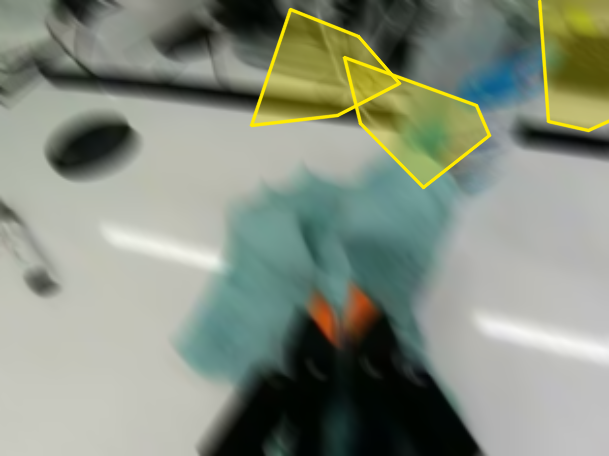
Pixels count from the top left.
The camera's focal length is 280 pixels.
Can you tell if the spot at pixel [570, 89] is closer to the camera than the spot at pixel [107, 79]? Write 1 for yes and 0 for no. 1
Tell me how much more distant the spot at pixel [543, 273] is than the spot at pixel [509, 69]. Roughly 0.039 meters.
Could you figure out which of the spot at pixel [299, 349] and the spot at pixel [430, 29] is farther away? The spot at pixel [430, 29].
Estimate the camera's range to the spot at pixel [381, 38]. Roughly 0.341 meters.
